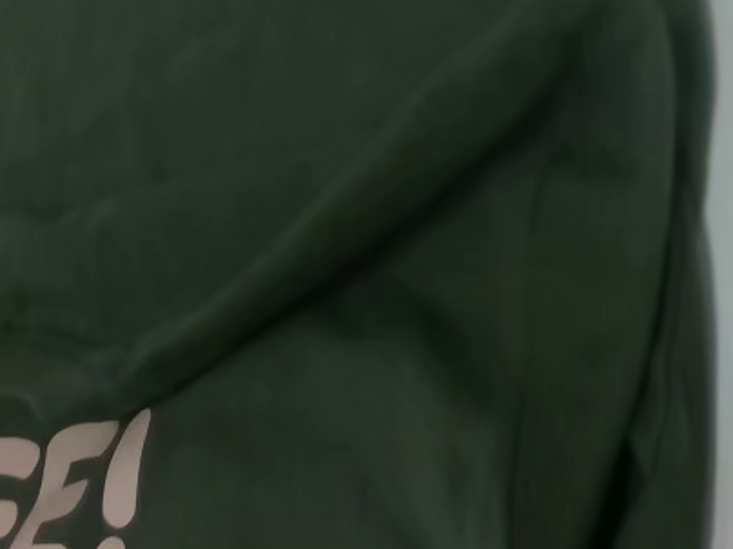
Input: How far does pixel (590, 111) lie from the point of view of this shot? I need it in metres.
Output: 0.28
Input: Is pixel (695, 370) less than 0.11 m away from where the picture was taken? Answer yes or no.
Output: No
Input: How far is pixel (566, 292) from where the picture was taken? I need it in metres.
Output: 0.27
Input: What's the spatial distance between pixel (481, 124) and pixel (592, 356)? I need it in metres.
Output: 0.07
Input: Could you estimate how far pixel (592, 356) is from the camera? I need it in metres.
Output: 0.26
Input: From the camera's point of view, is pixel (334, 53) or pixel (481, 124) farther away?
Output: pixel (334, 53)
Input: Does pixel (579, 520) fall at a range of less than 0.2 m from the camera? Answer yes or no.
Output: No
